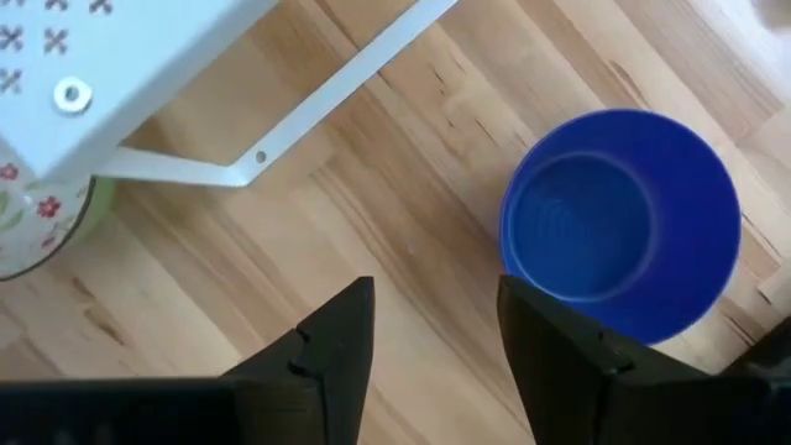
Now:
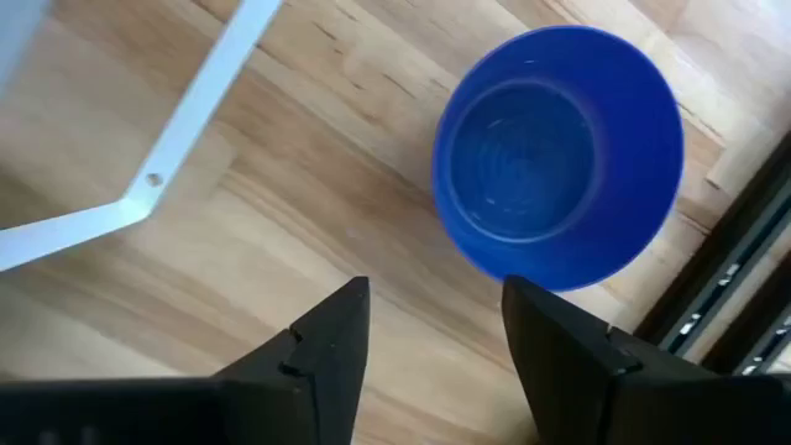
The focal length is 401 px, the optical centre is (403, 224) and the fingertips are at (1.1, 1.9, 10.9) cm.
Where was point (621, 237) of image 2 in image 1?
[665, 313]
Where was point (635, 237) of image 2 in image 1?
[680, 315]
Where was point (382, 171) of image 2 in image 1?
[451, 199]
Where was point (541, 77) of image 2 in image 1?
[611, 154]
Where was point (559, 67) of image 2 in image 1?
[630, 149]
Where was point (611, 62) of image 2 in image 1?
[680, 154]
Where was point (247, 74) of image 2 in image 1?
[364, 94]
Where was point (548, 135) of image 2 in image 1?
[608, 207]
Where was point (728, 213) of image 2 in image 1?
[775, 330]
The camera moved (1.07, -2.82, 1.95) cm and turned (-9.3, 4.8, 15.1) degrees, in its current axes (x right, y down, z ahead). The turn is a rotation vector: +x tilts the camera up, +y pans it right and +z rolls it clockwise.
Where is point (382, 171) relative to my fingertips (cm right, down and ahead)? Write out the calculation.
Same point in image 1: (451, 199)
Lens distortion: small
Without the rotation = (451, 199) rotated by (9.3, -4.8, -15.1) degrees = (401, 126)
Shift in y = 126 - 171 = -45 px
Pixels from centre = 126 - 224 = -98 px
Depth = (focal length · move down - pixels from centre · move ahead) / shift = (401 · (-2.82) - (-98) · 1.95) / (-45) = (-1130.82 - (-191.1)) / (-45) = -939.72 / (-45) = 20.9 cm
Right of the camera = (x - centre x) · depth / focal length = (382 - 403) · 20.9 / 401 = -1.1 cm
Down from the camera = (y - centre y) · depth / focal length = (171 - 224) · 20.9 / 401 = -2.8 cm
Offset = (right, down, depth) - fingertips = (-1.1, -2.8, 20.9) - (1.1, 1.9, 10.9) = (-2.2, -4.7, 10.0) cm
Between the fingers? no
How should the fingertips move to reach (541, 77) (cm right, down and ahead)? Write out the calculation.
Same point in image 1: (611, 154)
Lens distortion: small
Without the rotation = (611, 154) rotated by (9.3, -4.8, -15.1) degrees = (546, 40)
Shift in y = 40 - 77 = -37 px
Pixels from centre = 40 - 224 = -184 px
Depth = (focal length · move down - pixels from centre · move ahead) / shift = (401 · (-2.82) - (-184) · 1.95) / (-37) = (-1130.82 - (-358.8)) / (-37) = -772.02 / (-37) = 20.9 cm
Right of the camera = (x - centre x) · depth / focal length = (541 - 403) · 20.9 / 401 = 7.2 cm
Down from the camera = (y - centre y) · depth / focal length = (77 - 224) · 20.9 / 401 = -7.7 cm
Offset = (right, down, depth) - fingertips = (7.2, -7.7, 20.9) - (1.1, 1.9, 10.9) = (6.1, -9.6, 10.0) cm
Between the fingers? no
